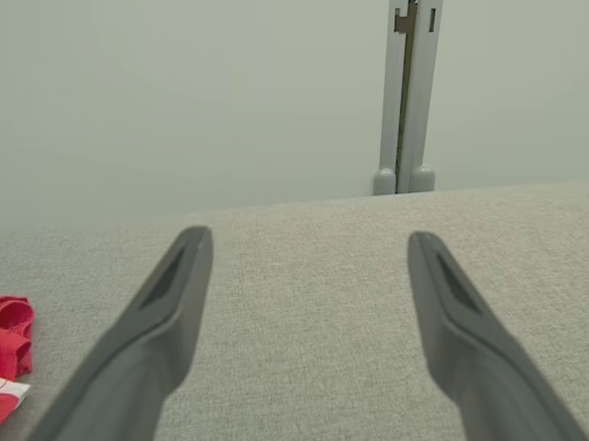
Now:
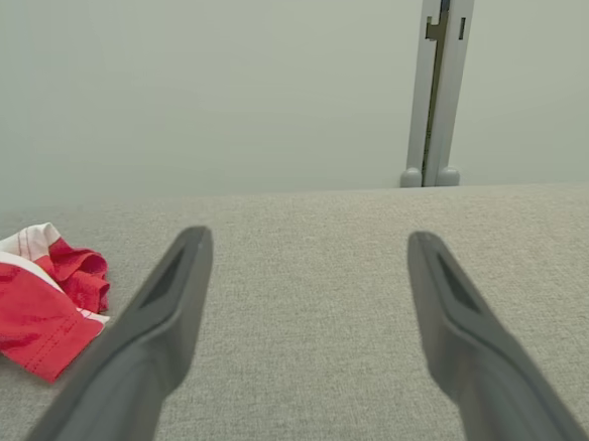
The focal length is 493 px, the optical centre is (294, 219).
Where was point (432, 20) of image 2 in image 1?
[400, 12]
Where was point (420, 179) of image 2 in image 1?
[393, 181]
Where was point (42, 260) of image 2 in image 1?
out of view
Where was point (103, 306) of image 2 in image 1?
[24, 368]
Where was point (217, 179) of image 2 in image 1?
[178, 188]
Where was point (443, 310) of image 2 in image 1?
on the gripper
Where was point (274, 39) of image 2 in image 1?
[233, 36]
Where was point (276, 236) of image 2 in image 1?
[237, 263]
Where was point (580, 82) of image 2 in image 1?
[554, 73]
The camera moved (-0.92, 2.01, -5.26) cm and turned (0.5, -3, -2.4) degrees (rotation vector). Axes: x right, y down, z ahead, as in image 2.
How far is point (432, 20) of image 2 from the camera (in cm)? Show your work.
In image 1: (400, 12)
Lens distortion: small
With the camera's turn undone = (400, 12) rotated by (-0.5, 3, 2.4) degrees = (436, 20)
Parallax in x = 436 - 432 = 4 px, too small to triangulate
Depth ~ 79.9 cm
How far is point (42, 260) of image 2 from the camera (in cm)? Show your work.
In image 1: out of view, so can't triangulate
Depth ~ 30.7 cm
